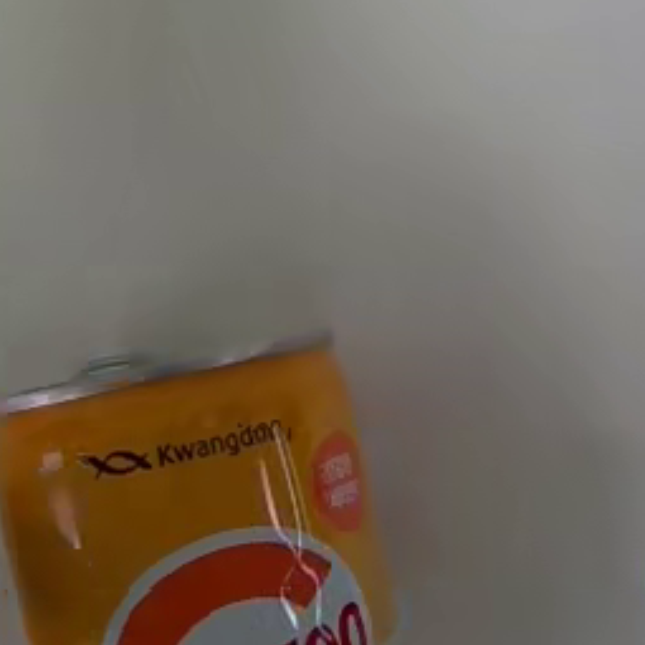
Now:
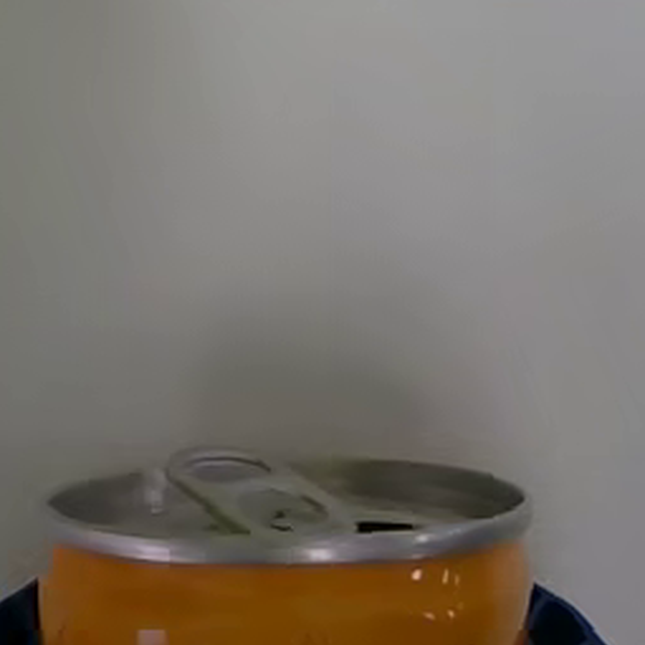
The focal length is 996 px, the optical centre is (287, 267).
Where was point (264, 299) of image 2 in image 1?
[234, 268]
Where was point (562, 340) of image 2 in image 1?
[490, 302]
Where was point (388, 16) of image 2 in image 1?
[341, 31]
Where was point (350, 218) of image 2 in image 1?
[306, 201]
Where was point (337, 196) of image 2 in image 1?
[296, 182]
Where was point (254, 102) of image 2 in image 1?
[228, 107]
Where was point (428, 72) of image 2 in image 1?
[375, 77]
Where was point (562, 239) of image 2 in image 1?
[492, 216]
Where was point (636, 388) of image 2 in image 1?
[557, 344]
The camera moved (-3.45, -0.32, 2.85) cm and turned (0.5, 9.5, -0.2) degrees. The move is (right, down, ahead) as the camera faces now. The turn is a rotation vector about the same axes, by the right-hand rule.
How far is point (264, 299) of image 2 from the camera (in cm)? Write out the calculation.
Same point in image 1: (234, 268)
Lens distortion: small
With the camera's turn undone = (234, 268) rotated by (-0.5, -9.5, 0.2) degrees = (65, 276)
Parallax in x = 65 - 264 = -199 px
Pixels from centre = 65 - 287 = -222 px
Depth = (focal length * move right - pixels from centre * move ahead) / parallax = (996 * (-3.45) - (-222) * 2.85) / (-199) = (-3436.2 - (-632.7)) / (-199) = -2803.5 / (-199) = 14.1 cm
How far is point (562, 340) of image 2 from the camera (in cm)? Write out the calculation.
Same point in image 1: (490, 302)
Lens distortion: small
With the camera's turn undone = (490, 302) rotated by (-0.5, -9.5, 0.2) degrees = (322, 310)
Parallax in x = 322 - 562 = -240 px
Pixels from centre = 322 - 287 = 35 px
Depth = (focal length * move right - pixels from centre * move ahead) / parallax = (996 * (-3.45) - 35 * 2.85) / (-240) = (-3436.2 - 99.75) / (-240) = -3535.95 / (-240) = 14.7 cm
